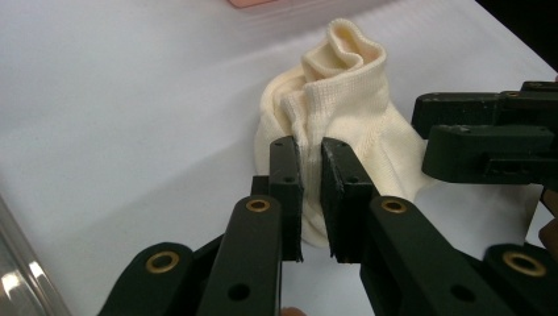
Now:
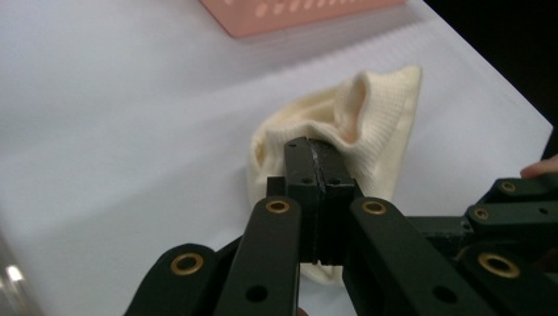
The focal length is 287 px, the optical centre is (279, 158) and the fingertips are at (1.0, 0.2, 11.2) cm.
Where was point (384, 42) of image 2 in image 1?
[395, 10]
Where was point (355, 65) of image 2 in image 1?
[365, 32]
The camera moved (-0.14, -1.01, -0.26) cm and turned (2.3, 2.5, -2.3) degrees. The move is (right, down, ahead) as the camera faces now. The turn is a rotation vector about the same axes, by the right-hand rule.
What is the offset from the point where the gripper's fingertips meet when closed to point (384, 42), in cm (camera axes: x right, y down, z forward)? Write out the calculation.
In image 1: (395, 10)
Lens distortion: small, but the point shifts too little to triangulate reliably
Depth ≈ 26.0 cm
Right of the camera ≈ 9.7 cm
Down from the camera ≈ -10.5 cm
From the fingertips = (right, down, depth) − fingertips = (9.7, -10.5, 26.0) − (1.0, 0.2, 11.2) = (8.7, -10.7, 14.8) cm
Between the fingers? no
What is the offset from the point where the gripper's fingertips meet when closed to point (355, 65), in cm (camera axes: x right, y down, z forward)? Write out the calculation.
In image 1: (365, 32)
Lens distortion: small
Without the rotation = (365, 32) rotated by (-2.3, -2.5, 2.3) degrees = (355, 50)
Disparity in y = 50 − 65 = -15 px
Pixels from centre = 50 − 158 = -108 px
Depth = (focal length × move down − pixels from centre × move ahead) / disparity = (287 × (-1.01) − (-108) × (-0.26)) / (-15) = (-289.87 − 28.08) / (-15) = -317.95 / (-15) = 21.2 cm
Right of the camera = (x − centre x) × depth / focal length = (355 − 279) × 21.2 / 287 = 5.6 cm
Down from the camera = (y − centre y) × depth / focal length = (65 − 158) × 21.2 / 287 = -6.9 cm
From the fingertips = (right, down, depth) − fingertips = (5.6, -6.9, 21.2) − (1.0, 0.2, 11.2) = (4.6, -7.1, 10.0) cm
Between the fingers? no
